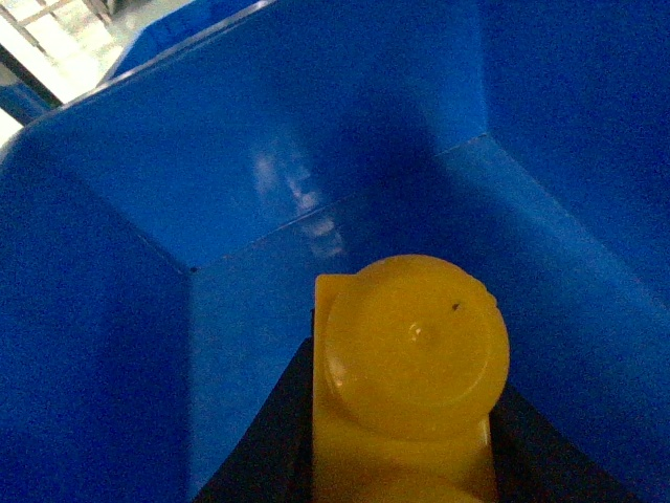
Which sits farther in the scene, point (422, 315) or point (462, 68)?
point (462, 68)

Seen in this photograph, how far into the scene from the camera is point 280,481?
61mm

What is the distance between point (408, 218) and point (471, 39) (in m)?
0.139

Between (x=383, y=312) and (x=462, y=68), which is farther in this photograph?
(x=462, y=68)

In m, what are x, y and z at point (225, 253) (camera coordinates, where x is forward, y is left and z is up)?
(0.393, 0.109, 0.006)

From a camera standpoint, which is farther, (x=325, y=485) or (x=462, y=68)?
(x=462, y=68)

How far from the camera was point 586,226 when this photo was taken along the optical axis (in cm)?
28.9

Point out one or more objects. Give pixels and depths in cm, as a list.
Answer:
- block (408,367): 6.4 cm

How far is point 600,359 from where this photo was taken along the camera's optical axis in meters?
0.241

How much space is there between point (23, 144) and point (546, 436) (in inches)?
13.40

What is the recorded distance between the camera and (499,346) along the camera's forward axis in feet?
0.221

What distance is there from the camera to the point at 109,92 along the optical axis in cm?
28.2

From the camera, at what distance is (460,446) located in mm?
71

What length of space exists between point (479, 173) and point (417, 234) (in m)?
0.075

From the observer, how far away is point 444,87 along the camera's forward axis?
332mm

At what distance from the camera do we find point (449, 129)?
1.181ft

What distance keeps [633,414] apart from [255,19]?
1.041 feet

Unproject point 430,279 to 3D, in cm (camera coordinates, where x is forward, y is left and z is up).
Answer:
(7.0, -1.4, -0.3)
